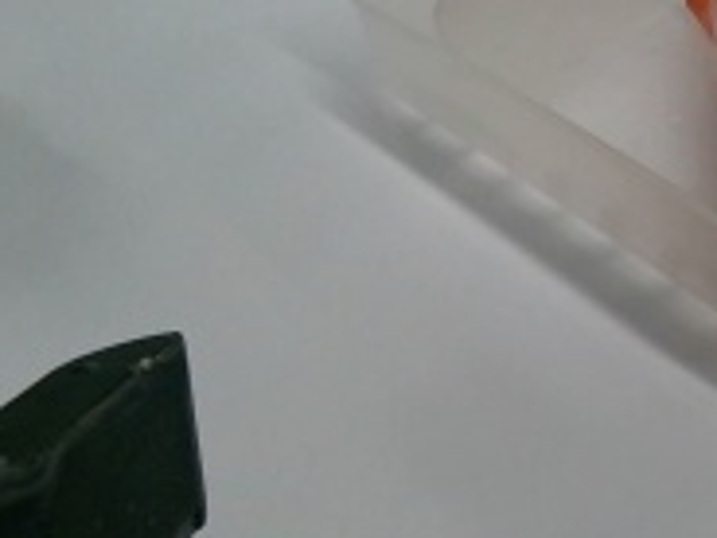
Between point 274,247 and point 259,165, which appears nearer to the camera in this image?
point 274,247

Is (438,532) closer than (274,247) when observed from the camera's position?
Yes

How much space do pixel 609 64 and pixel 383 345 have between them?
15.4 centimetres

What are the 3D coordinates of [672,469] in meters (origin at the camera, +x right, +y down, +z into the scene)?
(0.086, 0.055, 0.219)

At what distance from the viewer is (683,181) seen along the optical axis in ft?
0.936

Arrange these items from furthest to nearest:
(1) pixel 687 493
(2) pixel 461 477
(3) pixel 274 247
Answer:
(3) pixel 274 247 > (2) pixel 461 477 > (1) pixel 687 493

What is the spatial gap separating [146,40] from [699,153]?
0.255 meters

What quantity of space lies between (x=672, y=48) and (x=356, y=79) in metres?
0.131

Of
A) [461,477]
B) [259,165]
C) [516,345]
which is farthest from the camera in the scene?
[259,165]

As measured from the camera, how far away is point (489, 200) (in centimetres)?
30.2

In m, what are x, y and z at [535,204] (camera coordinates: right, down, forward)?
(0.063, -0.023, 0.295)

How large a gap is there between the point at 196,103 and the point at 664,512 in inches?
10.12

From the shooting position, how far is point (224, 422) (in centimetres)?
26.9

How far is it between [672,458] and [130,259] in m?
0.201

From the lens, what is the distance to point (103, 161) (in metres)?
0.364

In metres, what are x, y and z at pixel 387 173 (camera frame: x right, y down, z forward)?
(0.012, -0.036, 0.324)

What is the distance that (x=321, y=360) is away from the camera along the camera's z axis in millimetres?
275

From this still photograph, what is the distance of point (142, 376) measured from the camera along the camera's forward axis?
0.083 m

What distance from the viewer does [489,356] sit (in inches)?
10.21

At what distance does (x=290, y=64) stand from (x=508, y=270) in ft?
0.511

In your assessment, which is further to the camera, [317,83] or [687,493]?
[317,83]

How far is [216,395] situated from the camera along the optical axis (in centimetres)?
27.6

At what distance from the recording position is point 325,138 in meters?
0.345
